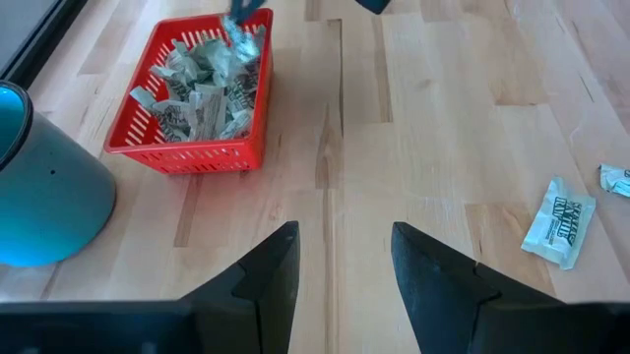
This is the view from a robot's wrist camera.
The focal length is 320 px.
Q1. Tool tip moves 0.13 m along its heading. Still short of the crinkled green-and-white wrapper at (554, 239) afterwards? Reply YES or NO.
A1. NO.

Q2. How much lateral travel brings the tool tip in line with the crinkled green-and-white wrapper at (554, 239)? A rough figure will do.
A2. Right 0.15 m.

Q3. In the wrist view, how should the gripper be shifted to sit in line with the red basket at (182, 28)? A rough figure will do.
A3. Left 0.14 m, then up 0.09 m.

Q4. I need the approach-axis distance from the fingertips to the red basket at (182, 28). A rough figure will do.
A4. 0.23 m.

Q5. Looking through the wrist camera, do I go up or down to face the crinkled green-and-white wrapper at (554, 239) head-on?
A5. Down.

